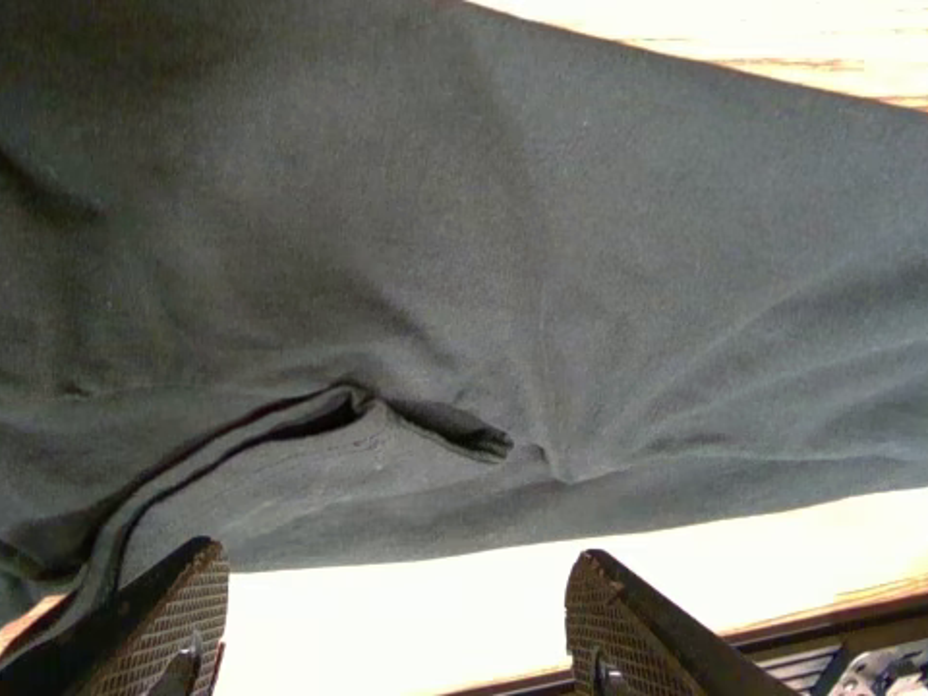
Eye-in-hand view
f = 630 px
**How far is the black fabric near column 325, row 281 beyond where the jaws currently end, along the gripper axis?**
About 11.5 cm

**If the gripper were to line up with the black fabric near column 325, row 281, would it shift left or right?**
Left

